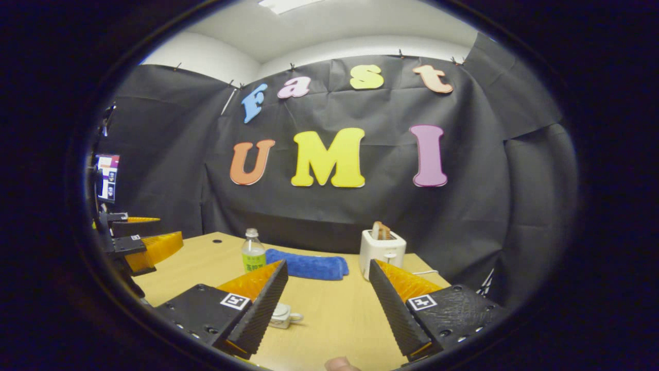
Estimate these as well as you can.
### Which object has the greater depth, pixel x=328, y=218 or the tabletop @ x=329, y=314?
pixel x=328, y=218

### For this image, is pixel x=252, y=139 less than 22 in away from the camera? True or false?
false

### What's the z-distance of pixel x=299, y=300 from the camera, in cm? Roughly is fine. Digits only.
33

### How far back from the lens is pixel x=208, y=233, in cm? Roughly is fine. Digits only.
83

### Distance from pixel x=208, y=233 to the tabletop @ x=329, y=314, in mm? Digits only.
969

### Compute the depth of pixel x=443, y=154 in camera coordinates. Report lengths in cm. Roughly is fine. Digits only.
54

